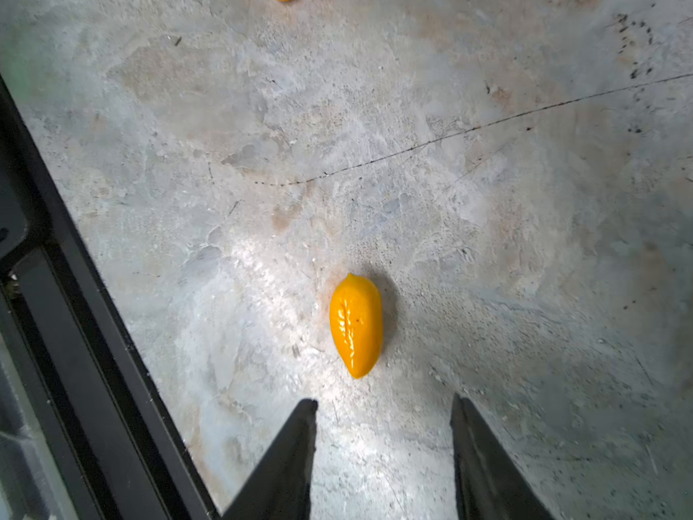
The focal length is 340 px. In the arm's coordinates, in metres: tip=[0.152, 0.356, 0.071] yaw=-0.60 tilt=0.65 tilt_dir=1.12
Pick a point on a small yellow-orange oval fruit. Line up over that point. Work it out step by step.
Small yellow-orange oval fruit: pixel (356, 299)
Spot straight below the gripper: (394, 367)
Error right in the picture ≈ -0.015 m
Error up in the picture ≈ 0.029 m
Picture right, in the arm's axes = (cos(yaw), sin(yaw)) = (cos(-0.60), sin(-0.60)) = (0.825, -0.565)
Picture up, in the arm's axes = (-sin(yaw), cos(yaw)) = (0.565, 0.825)
Move = error right × picture right + error up × picture up = -0.015 × (0.825, -0.565) + 0.029 × (0.565, 0.825) = (0.004, 0.032) m
Target = tip + move = (0.152, 0.356) + (0.004, 0.032) = (0.156, 0.388) m
Length of the move = √(0.004² + 0.032²) = 0.032 m
Already lined up (within 0.02 m)? 0.032 ≥ 0.02, so no
